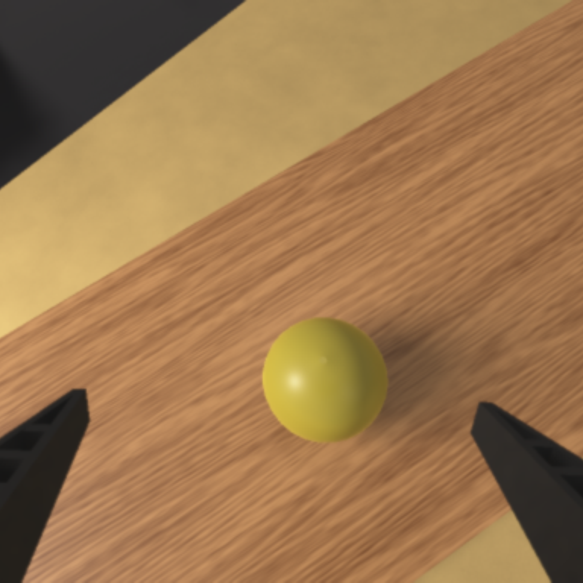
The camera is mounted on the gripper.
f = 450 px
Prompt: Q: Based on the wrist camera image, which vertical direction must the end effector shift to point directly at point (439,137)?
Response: up

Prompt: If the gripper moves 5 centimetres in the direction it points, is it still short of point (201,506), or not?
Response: yes

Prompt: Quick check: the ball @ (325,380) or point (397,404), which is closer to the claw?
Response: the ball @ (325,380)

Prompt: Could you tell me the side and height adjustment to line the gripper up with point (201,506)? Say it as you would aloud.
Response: left: three centimetres and down: twelve centimetres

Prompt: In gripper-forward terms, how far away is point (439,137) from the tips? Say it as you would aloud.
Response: twenty-two centimetres

